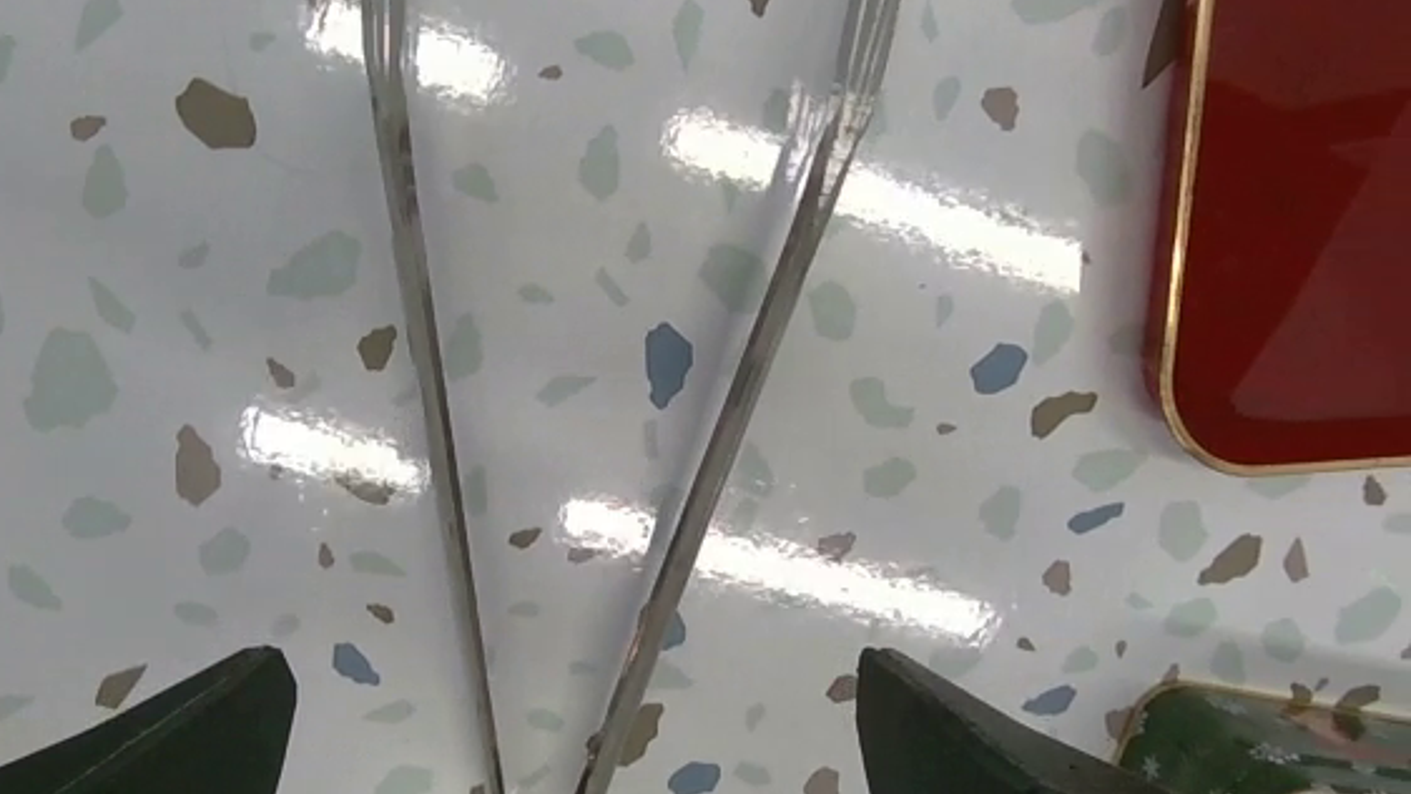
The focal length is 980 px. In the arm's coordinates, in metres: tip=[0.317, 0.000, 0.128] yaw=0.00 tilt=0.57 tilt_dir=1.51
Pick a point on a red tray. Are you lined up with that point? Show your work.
Red tray: pixel (1279, 315)
Spot straight below the gripper: (568, 477)
Offset right in the picture ~ 0.184 m
Offset up in the picture ~ 0.045 m
Picture right, in the arm's axes = (cos(yaw), sin(yaw)) = (cos(0.00), sin(0.00)) = (1.000, 0.000)
Picture up, in the arm's axes = (-sin(yaw), cos(yaw)) = (0.000, 1.000)
Move = offset right * picture right + offset up * picture up = 0.184 * (1.000, 0.000) + 0.045 * (0.000, 1.000) = (0.184, 0.045) m
New position = tip + move = (0.317, 0.000) + (0.184, 0.045) = (0.501, 0.045) m
Distance to move = sqrt(0.184**2 + 0.045**2) = 0.189 m
Lined up (within 0.02 m)? 0.189 >= 0.02, so no
